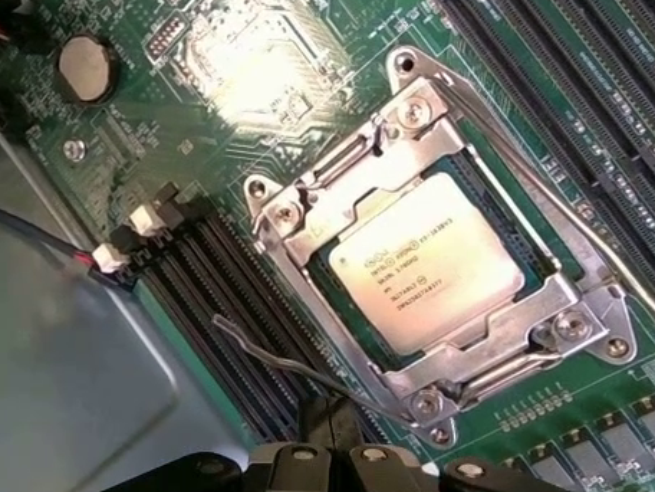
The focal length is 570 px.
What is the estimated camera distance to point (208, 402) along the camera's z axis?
0.642ft

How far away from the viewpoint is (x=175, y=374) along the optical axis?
0.193 meters

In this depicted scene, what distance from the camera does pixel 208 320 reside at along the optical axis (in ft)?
0.612

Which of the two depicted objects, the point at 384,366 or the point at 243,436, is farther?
the point at 243,436

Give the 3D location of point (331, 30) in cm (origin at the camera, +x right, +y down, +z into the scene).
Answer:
(0.1, -6.0, 15.9)

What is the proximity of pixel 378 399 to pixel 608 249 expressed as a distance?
82 millimetres

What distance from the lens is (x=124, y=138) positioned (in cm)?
18.6

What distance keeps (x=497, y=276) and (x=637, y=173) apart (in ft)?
0.133

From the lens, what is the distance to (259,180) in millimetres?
174

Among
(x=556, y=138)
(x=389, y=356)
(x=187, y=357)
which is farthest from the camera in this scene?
(x=187, y=357)

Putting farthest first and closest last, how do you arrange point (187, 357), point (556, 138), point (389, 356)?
point (187, 357)
point (389, 356)
point (556, 138)

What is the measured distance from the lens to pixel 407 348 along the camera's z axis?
0.164 meters

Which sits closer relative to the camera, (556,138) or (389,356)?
(556,138)

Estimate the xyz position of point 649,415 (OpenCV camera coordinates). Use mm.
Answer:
(83, 43, 149)

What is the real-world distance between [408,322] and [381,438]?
0.143 ft

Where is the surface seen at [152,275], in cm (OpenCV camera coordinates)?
(-5.9, 1.0, 18.7)

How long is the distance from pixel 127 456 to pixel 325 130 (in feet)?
0.365

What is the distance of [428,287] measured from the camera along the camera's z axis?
0.520 feet

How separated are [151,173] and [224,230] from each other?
0.110ft

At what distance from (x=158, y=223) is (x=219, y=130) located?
35 mm

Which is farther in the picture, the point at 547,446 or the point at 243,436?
the point at 243,436

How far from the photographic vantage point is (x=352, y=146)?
159mm

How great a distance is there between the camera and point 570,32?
5.53 inches
